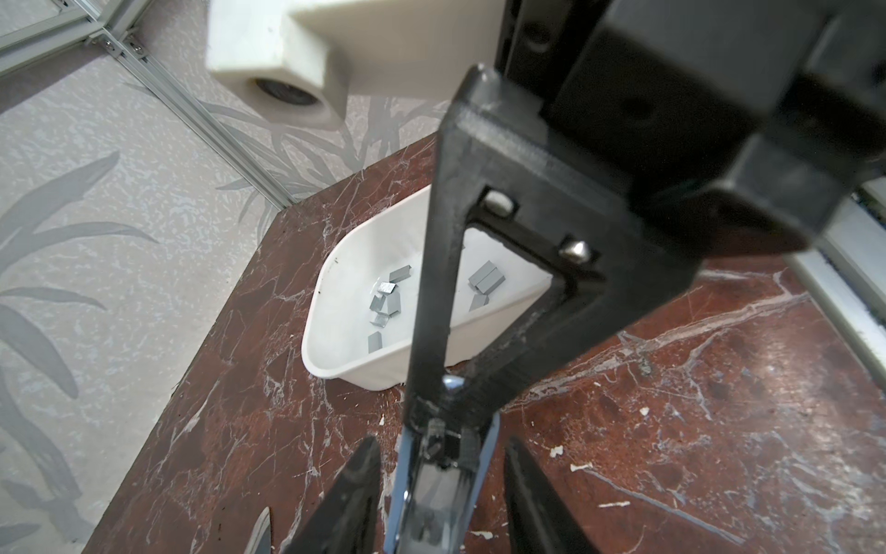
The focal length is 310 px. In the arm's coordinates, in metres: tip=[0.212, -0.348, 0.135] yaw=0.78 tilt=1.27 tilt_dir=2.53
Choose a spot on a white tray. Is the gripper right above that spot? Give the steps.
White tray: at (384, 376)
Going straight down, the gripper lands at: (439, 455)
Gap right in the image ≈ -0.102 m
Gap up in the image ≈ 0.088 m
Image right, in the arm's axes = (cos(yaw), sin(yaw)) = (cos(0.78), sin(0.78)) = (0.711, 0.703)
Image up, in the arm's axes = (-sin(yaw), cos(yaw)) = (-0.703, 0.711)
Move = gap right × image right + gap up × image up = -0.102 × (0.711, 0.703) + 0.088 × (-0.703, 0.711) = (-0.134, -0.009) m
Target = tip + move = (0.212, -0.348) + (-0.134, -0.009) = (0.078, -0.357) m
Length of the move = √((-0.134)² + (-0.009)²) = 0.134 m
Lined up (within 0.02 m)? 0.134 ≥ 0.02, so no
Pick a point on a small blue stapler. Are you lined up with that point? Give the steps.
Small blue stapler: at (438, 493)
Going straight down, the gripper lands at: (439, 455)
Gap right in the image ≈ 0.001 m
Gap up in the image ≈ -0.010 m
Image right, in the arm's axes = (cos(yaw), sin(yaw)) = (cos(0.78), sin(0.78)) = (0.711, 0.703)
Image up, in the arm's axes = (-sin(yaw), cos(yaw)) = (-0.703, 0.711)
Move = gap right × image right + gap up × image up = 0.001 × (0.711, 0.703) + (-0.010) × (-0.703, 0.711) = (0.008, -0.006) m
Target = tip + move = (0.212, -0.348) + (0.008, -0.006) = (0.220, -0.354) m
Length of the move = √(0.008² + (-0.006)²) = 0.010 m
Lined up (within 0.02 m)? 0.010 < 0.02, so yes
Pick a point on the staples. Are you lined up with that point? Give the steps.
Staples: at (387, 300)
Going straight down, the gripper lands at: (439, 455)
Gap right in the image ≈ -0.128 m
Gap up in the image ≈ 0.187 m
Image right, in the arm's axes = (cos(yaw), sin(yaw)) = (cos(0.78), sin(0.78)) = (0.711, 0.703)
Image up, in the arm's axes = (-sin(yaw), cos(yaw)) = (-0.703, 0.711)
Move = gap right × image right + gap up × image up = -0.128 × (0.711, 0.703) + 0.187 × (-0.703, 0.711) = (-0.222, 0.043) m
Target = tip + move = (0.212, -0.348) + (-0.222, 0.043) = (-0.010, -0.305) m
Length of the move = √((-0.222)² + 0.043²) = 0.226 m
Lined up (within 0.02 m)? 0.226 ≥ 0.02, so no
